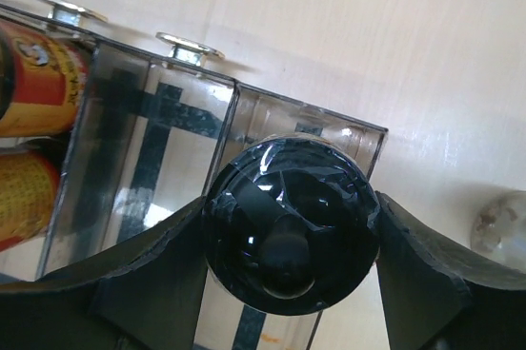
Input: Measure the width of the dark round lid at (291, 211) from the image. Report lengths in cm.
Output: I'd say 5.7 cm.
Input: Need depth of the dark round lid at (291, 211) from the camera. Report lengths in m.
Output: The camera is 0.122 m from the dark round lid at (291, 211).
